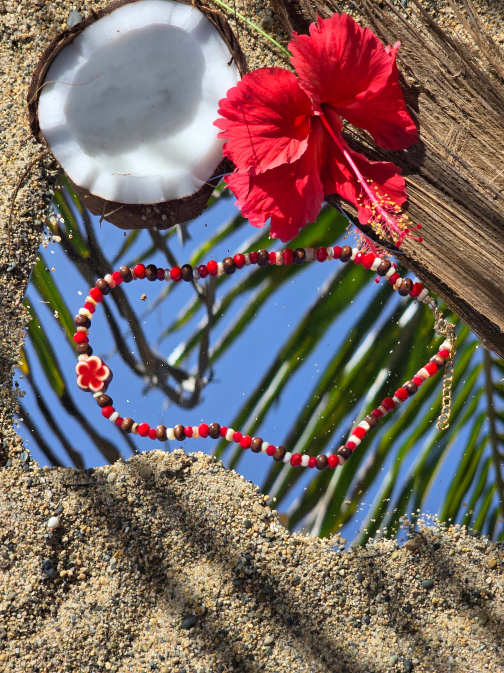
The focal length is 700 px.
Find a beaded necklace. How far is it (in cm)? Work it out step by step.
Position in the image: (382, 266)
Endpoints: (79, 350), (455, 350)
Size in pixels = 455 - 79 = 376 px
True size ≈ 19.3 cm
Distance = focal length × true size / size in pixels = 700 × 19.3 / 376 = 35.9 cm
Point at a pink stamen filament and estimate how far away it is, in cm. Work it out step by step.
Position in the image: (363, 180)
Endpoints: (320, 113), (400, 239)
Size in pixels = √((400 - 320)² + (239 - 113)²) = 149 px
True size ≈ 6.5 cm
Distance = focal length × true size / size in pixels = 700 × 6.5 / 149 = 30.5 cm
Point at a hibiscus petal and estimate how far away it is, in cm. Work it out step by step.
Position in the image: (355, 79)
Endpoints: (310, 26), (412, 143)
Size in pixels = √((412 - 310)² + (143 - 26)²) = 155 px
True size ≈ 6.6 cm
Distance = focal length × true size / size in pixels = 700 × 6.6 / 155 = 29.8 cm
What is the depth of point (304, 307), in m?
0.363
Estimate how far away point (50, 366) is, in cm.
36.5
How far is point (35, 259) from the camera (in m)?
0.365
